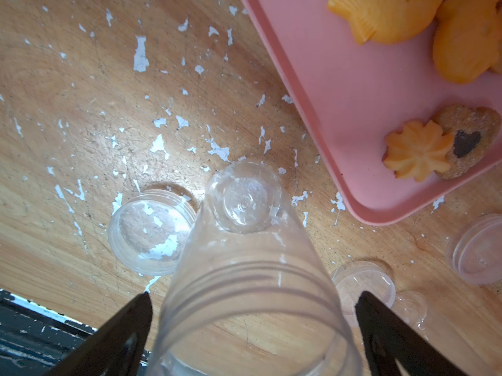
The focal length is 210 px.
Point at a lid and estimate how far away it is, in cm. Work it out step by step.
Pixel: (151, 225)
Edges: (112, 216), (184, 243)
Size in pixels = sqrt((184 - 112)^2 + (243 - 216)^2) = 77 px
True size ≈ 6.1 cm
Depth = focal length * true size / size in pixels = 210 * 6.1 / 77 = 16.6 cm
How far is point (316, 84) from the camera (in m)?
0.146
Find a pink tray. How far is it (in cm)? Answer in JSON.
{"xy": [358, 89], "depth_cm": 14.9}
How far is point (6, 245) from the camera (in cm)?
17.5
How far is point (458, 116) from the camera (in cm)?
14.9
